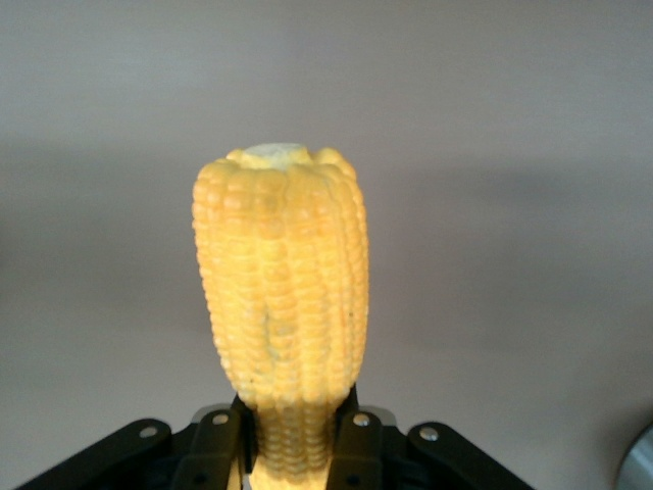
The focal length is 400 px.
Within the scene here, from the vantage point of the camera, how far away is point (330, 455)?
130mm

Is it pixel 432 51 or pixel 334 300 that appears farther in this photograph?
pixel 432 51

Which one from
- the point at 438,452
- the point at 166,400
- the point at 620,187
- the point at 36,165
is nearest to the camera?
the point at 438,452

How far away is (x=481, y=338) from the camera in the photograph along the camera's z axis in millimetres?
383

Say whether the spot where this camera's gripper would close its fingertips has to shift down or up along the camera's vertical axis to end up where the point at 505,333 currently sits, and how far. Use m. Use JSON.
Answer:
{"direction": "down", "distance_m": 0.024}

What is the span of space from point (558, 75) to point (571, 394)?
30.7cm

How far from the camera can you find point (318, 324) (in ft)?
0.35

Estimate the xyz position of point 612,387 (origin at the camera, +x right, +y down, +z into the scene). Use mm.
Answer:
(285, 142, 393)

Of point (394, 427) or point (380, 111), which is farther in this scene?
point (380, 111)

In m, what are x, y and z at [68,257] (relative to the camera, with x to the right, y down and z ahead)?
(-0.254, 0.011, 0.382)

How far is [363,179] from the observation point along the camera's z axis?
34.1cm

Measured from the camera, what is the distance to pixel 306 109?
32.5 cm

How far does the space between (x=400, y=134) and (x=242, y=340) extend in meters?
0.26

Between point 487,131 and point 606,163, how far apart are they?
104 mm

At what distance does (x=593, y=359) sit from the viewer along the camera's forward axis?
384mm

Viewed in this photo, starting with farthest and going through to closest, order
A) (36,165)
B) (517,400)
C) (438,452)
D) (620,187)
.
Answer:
1. (517,400)
2. (36,165)
3. (620,187)
4. (438,452)

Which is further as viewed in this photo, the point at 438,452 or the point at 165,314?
the point at 165,314

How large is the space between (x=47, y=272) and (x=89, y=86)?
0.19 m

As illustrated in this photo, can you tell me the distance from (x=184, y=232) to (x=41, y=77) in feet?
0.56

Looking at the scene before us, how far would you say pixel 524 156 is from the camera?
12.87 inches

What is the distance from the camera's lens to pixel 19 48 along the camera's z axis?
323 mm

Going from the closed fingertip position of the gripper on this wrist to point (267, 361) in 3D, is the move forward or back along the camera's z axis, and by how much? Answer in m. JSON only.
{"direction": "back", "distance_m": 0.053}

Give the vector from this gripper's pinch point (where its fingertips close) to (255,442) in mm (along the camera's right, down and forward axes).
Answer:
(-14, 6, -33)

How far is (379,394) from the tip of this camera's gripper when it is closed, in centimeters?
27.3

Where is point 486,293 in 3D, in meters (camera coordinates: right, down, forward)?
(0.147, 0.044, 0.368)

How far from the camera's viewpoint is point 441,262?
0.36m

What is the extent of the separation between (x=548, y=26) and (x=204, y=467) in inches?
14.07
